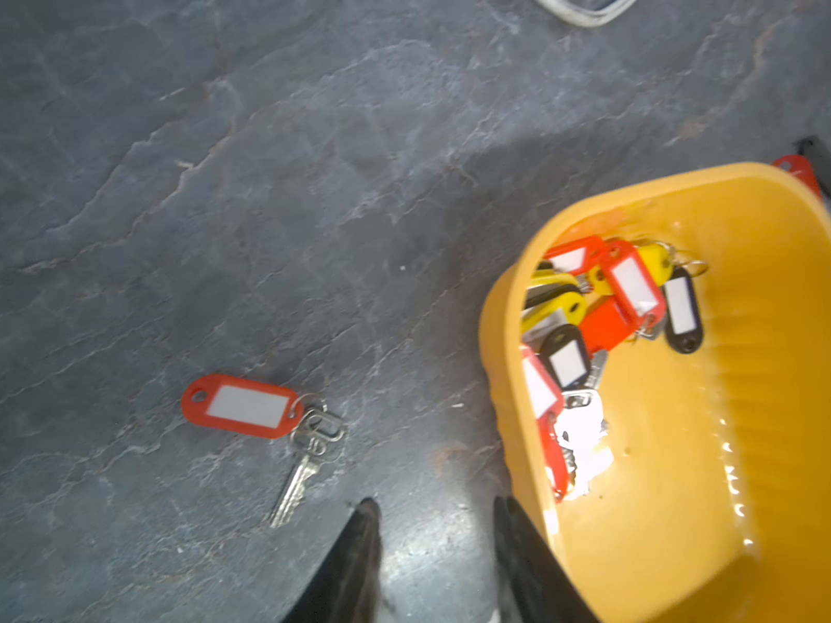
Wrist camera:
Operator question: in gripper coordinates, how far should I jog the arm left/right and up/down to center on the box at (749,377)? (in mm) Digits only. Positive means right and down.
174, 28
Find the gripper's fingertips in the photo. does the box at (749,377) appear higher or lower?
higher
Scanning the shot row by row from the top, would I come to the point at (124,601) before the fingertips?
no
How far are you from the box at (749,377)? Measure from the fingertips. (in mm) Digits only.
201
